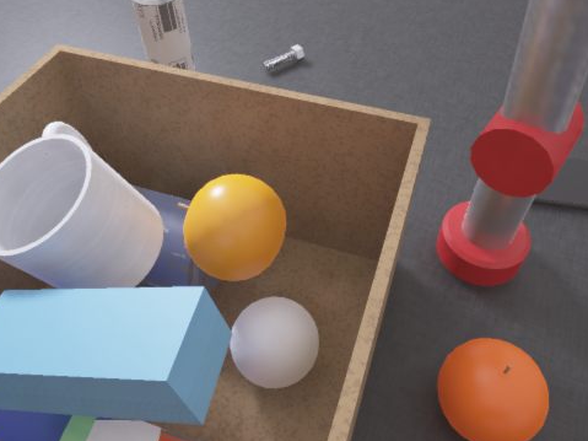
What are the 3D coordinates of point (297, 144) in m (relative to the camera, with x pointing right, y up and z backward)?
(0.003, 0.060, -0.394)

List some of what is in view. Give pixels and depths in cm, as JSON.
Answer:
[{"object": "mug", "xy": [91, 234], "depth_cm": 29.5}, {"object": "bolt", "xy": [285, 58], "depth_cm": 66.4}, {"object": "ball", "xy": [274, 342], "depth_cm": 35.7}]

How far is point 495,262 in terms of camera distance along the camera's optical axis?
0.432 m

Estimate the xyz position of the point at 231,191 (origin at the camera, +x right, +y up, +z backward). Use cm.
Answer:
(-4.2, 2.1, -34.6)

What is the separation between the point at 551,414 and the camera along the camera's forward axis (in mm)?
387

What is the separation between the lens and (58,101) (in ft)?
1.365

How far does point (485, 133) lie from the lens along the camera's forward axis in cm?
35.0

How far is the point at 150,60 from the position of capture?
0.585 m

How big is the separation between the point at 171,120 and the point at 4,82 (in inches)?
14.80

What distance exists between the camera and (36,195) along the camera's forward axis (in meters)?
0.345

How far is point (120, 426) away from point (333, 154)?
232 mm

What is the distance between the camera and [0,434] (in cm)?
30.3

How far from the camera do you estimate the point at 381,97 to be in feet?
2.066
